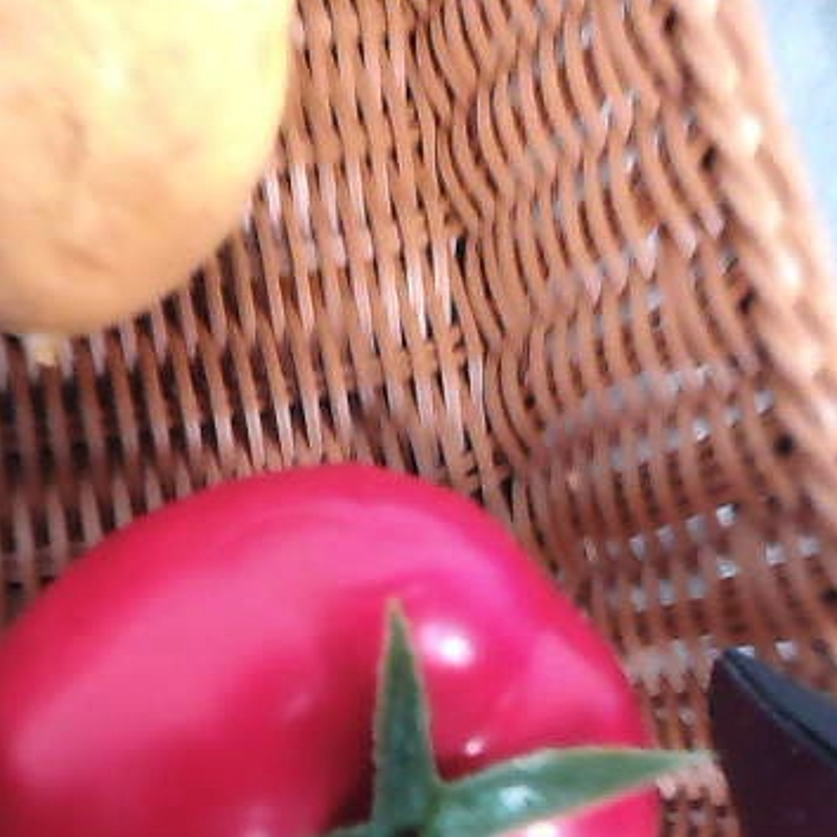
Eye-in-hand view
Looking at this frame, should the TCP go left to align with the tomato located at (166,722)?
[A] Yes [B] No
A
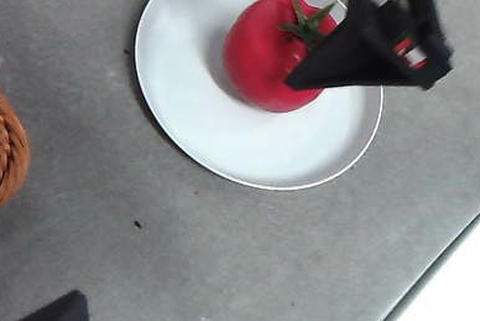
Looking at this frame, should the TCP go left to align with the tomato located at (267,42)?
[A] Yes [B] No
A
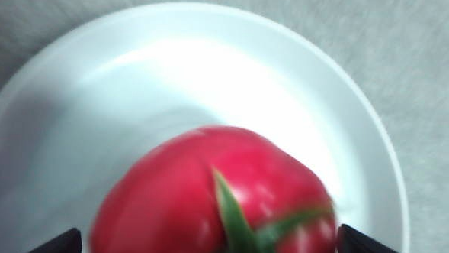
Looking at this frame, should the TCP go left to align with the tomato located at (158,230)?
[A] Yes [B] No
A
